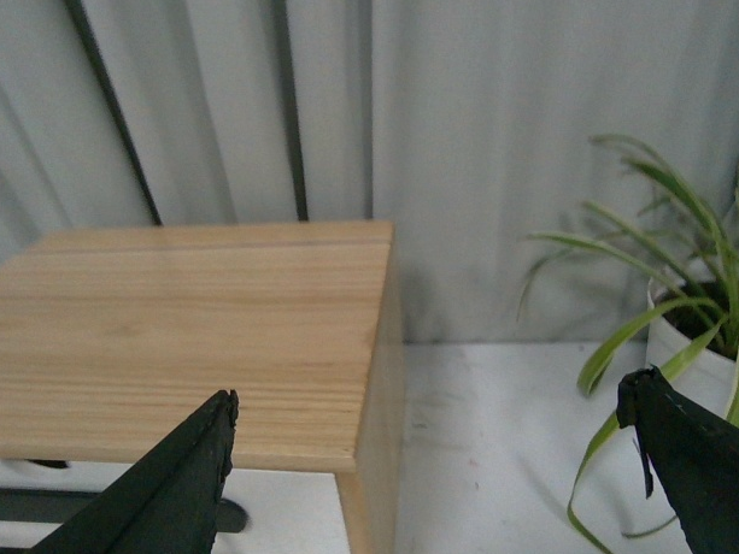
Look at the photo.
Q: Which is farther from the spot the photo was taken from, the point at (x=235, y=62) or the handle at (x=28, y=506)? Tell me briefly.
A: The point at (x=235, y=62) sits farther back.
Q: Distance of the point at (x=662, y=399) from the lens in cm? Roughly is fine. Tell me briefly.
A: Estimated at 9 centimetres.
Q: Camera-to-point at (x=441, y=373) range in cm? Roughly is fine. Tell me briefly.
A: That's 56 centimetres.
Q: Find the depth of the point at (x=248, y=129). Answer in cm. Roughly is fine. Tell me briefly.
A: 44 centimetres from the camera.
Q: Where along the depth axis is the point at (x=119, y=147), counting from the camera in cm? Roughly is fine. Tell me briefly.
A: It's about 48 centimetres away.
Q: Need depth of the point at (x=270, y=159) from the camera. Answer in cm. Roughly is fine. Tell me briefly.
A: The point at (x=270, y=159) sits about 46 centimetres away.
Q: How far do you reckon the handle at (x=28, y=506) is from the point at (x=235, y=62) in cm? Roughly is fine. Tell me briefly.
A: About 35 centimetres, straight-line.
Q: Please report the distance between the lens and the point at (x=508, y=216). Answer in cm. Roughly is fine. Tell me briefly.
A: Maybe 49 centimetres.
